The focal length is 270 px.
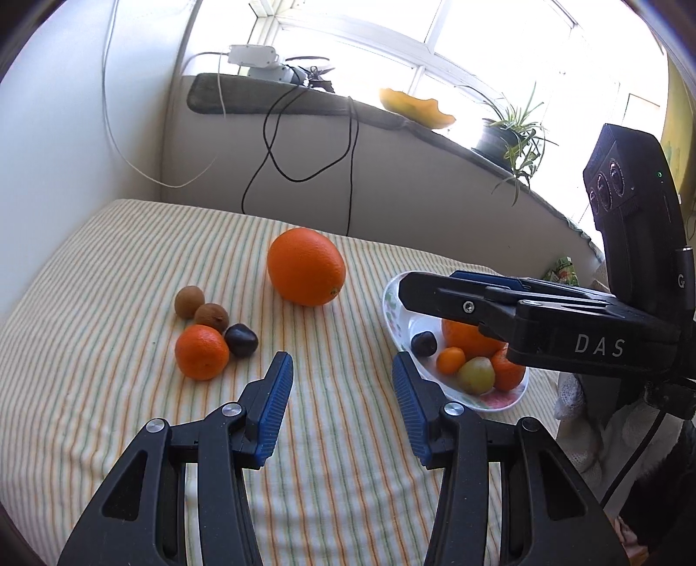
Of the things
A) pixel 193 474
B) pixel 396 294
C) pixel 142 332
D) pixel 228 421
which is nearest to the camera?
pixel 228 421

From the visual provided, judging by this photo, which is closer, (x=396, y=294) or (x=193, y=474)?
(x=193, y=474)

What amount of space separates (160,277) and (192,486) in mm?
183

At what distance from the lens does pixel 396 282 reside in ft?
0.86

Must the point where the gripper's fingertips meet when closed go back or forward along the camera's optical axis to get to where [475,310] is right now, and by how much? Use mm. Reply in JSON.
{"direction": "back", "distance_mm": 25}

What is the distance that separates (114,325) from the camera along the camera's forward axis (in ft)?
0.50

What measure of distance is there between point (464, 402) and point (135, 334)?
0.828 ft

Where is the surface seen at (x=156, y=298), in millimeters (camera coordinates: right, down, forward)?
(-159, 7, 189)

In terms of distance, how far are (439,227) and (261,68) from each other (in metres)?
0.53

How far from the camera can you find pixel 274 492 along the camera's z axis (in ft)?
0.38

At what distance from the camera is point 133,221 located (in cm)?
24.9

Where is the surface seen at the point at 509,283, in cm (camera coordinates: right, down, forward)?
(11.2, -0.4, 15.5)

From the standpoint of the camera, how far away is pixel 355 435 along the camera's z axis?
0.16 metres

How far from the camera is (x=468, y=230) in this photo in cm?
61.3

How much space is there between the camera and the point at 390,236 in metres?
0.60

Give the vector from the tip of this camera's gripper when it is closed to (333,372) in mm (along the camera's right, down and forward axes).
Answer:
(-6, 28, 68)

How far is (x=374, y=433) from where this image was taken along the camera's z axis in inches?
6.43

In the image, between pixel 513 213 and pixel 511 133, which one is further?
pixel 513 213

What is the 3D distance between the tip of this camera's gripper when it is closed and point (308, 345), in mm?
85

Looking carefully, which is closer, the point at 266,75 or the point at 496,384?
the point at 496,384

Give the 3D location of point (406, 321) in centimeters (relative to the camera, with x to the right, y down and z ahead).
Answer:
(6.1, 3.0, 24.9)

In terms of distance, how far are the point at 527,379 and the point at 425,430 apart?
0.21m

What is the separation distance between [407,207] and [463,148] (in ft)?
0.62

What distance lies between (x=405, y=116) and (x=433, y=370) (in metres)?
0.49

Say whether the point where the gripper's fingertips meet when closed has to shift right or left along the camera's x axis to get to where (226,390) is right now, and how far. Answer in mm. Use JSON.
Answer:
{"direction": "left", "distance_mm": 76}

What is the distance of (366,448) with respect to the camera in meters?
0.15

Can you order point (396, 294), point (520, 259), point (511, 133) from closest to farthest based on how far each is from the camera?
point (396, 294) → point (511, 133) → point (520, 259)
